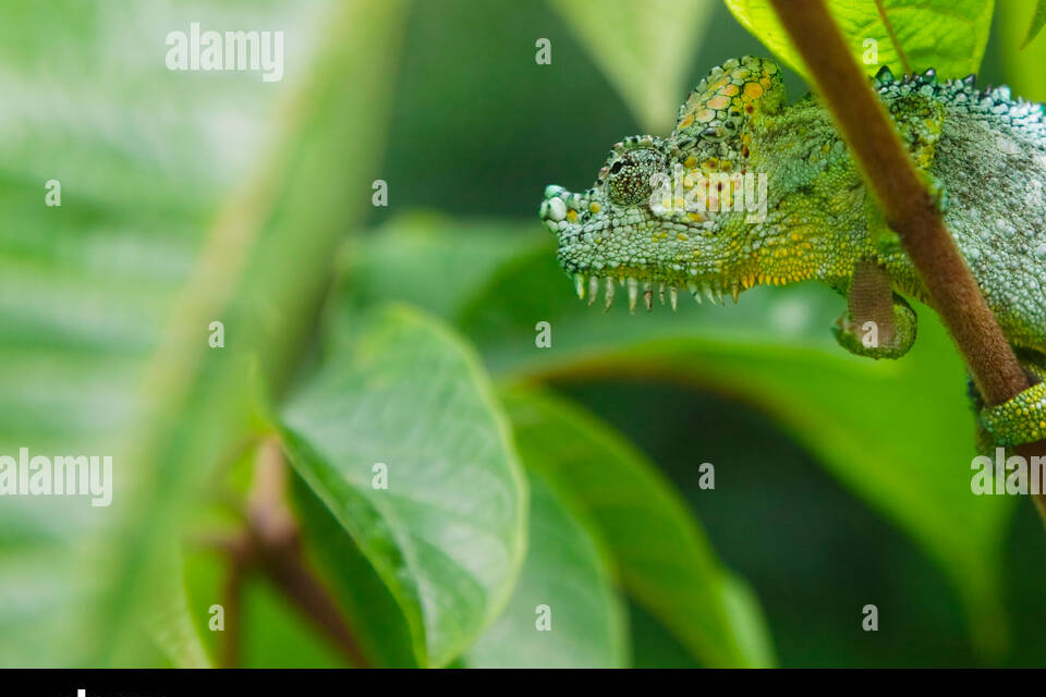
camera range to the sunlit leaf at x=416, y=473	223 mm.
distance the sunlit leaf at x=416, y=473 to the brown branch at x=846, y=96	78 mm.
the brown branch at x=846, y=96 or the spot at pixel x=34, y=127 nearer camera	The spot at pixel x=34, y=127.
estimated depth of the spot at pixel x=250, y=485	265 mm.
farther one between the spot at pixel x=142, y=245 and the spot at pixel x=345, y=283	The spot at pixel x=345, y=283.
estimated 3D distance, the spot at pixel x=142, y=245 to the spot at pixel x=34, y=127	12 mm.
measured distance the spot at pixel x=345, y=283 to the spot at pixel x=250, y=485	49 mm.
